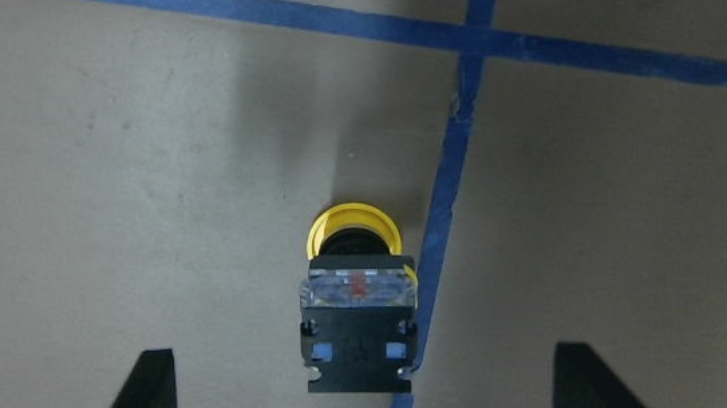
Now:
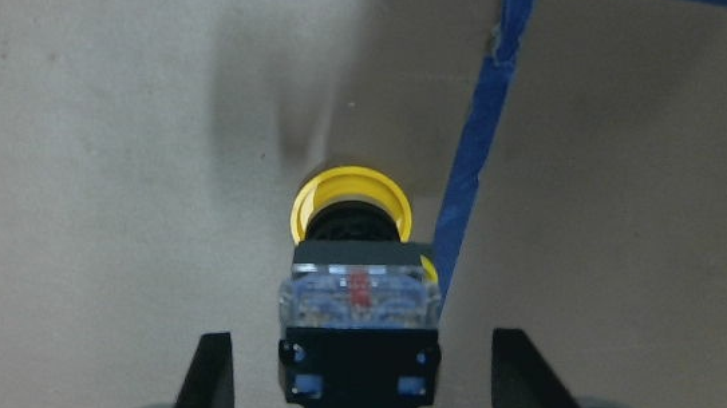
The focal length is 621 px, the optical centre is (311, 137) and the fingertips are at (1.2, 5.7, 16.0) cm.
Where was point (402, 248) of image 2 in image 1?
[390, 258]
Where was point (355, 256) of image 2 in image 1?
[355, 263]
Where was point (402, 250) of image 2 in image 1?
[390, 259]
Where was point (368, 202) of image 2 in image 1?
[367, 229]
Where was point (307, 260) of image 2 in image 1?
[320, 266]
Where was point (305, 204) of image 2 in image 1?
[318, 232]
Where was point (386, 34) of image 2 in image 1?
[374, 102]
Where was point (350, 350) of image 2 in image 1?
[349, 322]
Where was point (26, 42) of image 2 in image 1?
[107, 116]
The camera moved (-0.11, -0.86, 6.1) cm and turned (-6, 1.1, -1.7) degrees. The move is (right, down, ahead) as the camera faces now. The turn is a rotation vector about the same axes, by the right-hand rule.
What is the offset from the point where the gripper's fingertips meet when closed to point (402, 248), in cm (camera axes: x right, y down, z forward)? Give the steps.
In image 1: (390, 258)
Lens distortion: small
Without the rotation = (390, 258) rotated by (6, -1.1, 1.7) degrees = (374, 193)
Shift in y = 193 - 248 = -55 px
Pixels from centre = 193 - 137 = 56 px
Depth = (focal length * move down - pixels from centre * move ahead) / shift = (621 * (-0.86) - 56 * 6.1) / (-55) = (-534.06 - 341.6) / (-55) = -875.66 / (-55) = 15.9 cm
Right of the camera = (x - centre x) * depth / focal length = (402 - 311) * 15.9 / 621 = 2.3 cm
Down from the camera = (y - centre y) * depth / focal length = (248 - 137) * 15.9 / 621 = 2.8 cm
From the fingertips = (right, down, depth) - fingertips = (2.3, 2.8, 15.9) - (1.2, 5.7, 16.0) = (1.1, -2.9, -0.1) cm
Would closing now pinch that exact spot? no
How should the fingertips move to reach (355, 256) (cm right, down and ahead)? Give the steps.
In image 1: (355, 263)
Lens distortion: small
Without the rotation = (355, 263) rotated by (6, -1.1, 1.7) degrees = (340, 197)
Shift in y = 197 - 256 = -59 px
Pixels from centre = 197 - 137 = 60 px
Depth = (focal length * move down - pixels from centre * move ahead) / shift = (621 * (-0.86) - 60 * 6.1) / (-59) = (-534.06 - 366) / (-59) = -900.06 / (-59) = 15.3 cm
Right of the camera = (x - centre x) * depth / focal length = (355 - 311) * 15.3 / 621 = 1.1 cm
Down from the camera = (y - centre y) * depth / focal length = (256 - 137) * 15.3 / 621 = 2.9 cm
From the fingertips = (right, down, depth) - fingertips = (1.1, 2.9, 15.3) - (1.2, 5.7, 16.0) = (-0.1, -2.8, -0.7) cm
Would closing now pinch that exact spot? no
